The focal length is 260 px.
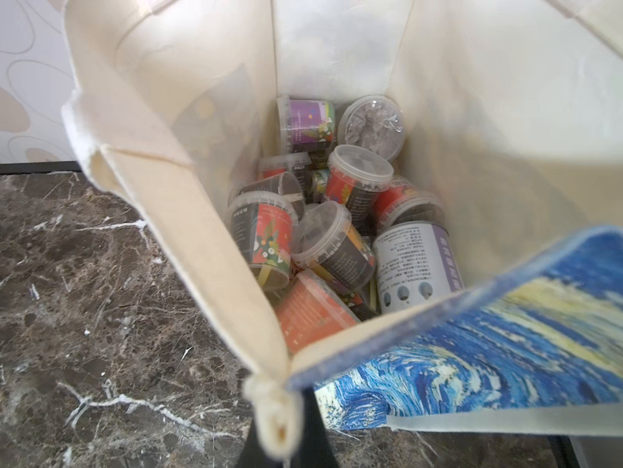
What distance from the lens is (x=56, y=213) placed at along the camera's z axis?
1.226ft

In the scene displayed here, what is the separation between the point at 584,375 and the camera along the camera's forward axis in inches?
4.52

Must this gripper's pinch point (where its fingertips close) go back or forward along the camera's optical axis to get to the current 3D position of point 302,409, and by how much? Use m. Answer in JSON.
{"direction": "back", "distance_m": 0.024}

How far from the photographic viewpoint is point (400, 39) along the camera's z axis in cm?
26.1

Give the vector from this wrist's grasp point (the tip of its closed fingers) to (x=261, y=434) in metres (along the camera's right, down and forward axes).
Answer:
(-0.004, -0.005, -0.032)

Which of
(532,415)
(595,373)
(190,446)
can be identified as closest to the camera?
(595,373)

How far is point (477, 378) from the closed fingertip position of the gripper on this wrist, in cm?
12.7

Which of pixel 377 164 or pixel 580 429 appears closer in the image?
pixel 580 429

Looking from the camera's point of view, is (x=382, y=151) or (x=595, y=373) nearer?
(x=595, y=373)

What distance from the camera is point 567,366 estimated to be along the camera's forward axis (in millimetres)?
115

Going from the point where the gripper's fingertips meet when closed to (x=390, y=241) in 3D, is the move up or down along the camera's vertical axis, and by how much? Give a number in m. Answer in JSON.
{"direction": "up", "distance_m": 0.044}

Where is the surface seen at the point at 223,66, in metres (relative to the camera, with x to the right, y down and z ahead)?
(-0.072, -0.125, 0.203)

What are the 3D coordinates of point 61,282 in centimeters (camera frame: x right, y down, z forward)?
(-35.3, 6.4, 33.5)

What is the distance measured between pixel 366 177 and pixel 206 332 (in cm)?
26.0

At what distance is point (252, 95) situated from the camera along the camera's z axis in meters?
0.25

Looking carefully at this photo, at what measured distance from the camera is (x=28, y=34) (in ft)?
0.89

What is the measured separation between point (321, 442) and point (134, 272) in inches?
14.99

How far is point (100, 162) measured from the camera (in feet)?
0.22

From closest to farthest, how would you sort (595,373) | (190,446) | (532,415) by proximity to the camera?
(595,373)
(532,415)
(190,446)

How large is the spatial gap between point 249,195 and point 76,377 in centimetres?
31.1

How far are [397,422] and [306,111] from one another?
0.32m

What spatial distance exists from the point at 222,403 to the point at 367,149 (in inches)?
12.85

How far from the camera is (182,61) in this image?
170mm

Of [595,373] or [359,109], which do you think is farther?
[359,109]

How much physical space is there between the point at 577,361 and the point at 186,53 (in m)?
0.25

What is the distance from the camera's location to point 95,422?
27.8 cm

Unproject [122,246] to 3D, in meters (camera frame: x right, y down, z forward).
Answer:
(-0.280, 0.017, 0.360)
